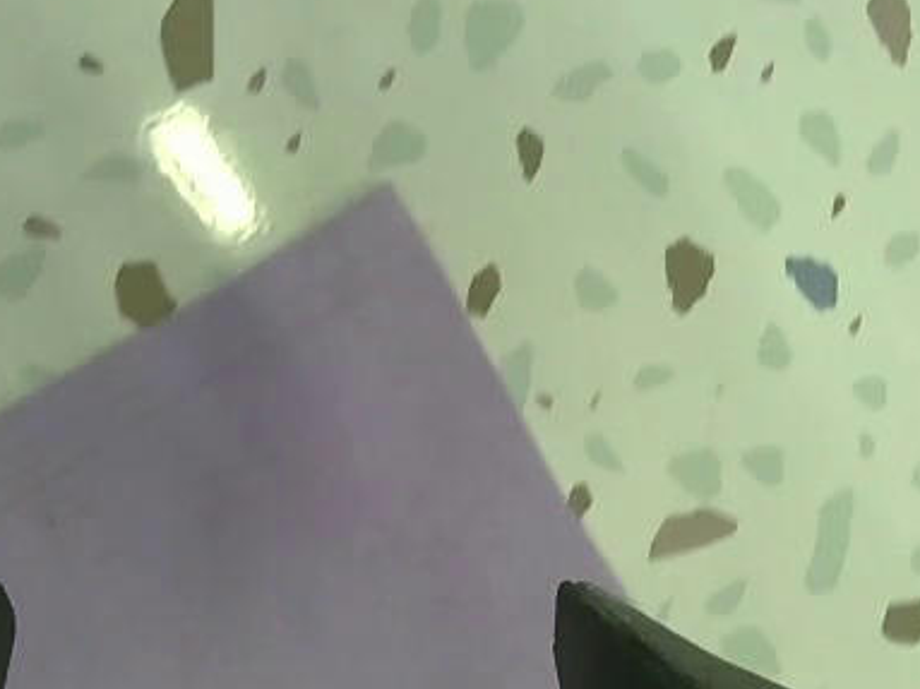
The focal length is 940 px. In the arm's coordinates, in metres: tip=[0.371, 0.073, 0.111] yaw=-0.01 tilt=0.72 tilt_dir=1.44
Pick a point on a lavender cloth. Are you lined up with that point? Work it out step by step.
Lavender cloth: at (279, 538)
Where the gripper would land if it went straight down: (251, 492)
Offset right in the image ≈ 0.008 m
Offset up in the image ≈ -0.013 m
Image right, in the arm's axes = (cos(yaw), sin(yaw)) = (cos(-0.01), sin(-0.01)) = (1.000, -0.010)
Image up, in the arm's axes = (-sin(yaw), cos(yaw)) = (0.010, 1.000)
Move = offset right × image right + offset up × image up = 0.008 × (1.000, -0.010) + (-0.013) × (0.010, 1.000) = (0.008, -0.013) m
New position = tip + move = (0.371, 0.073) + (0.008, -0.013) = (0.379, 0.060) m
Distance to move = √(0.008² + (-0.013)²) = 0.015 m
Lined up (within 0.02 m)? 0.015 < 0.02, so yes
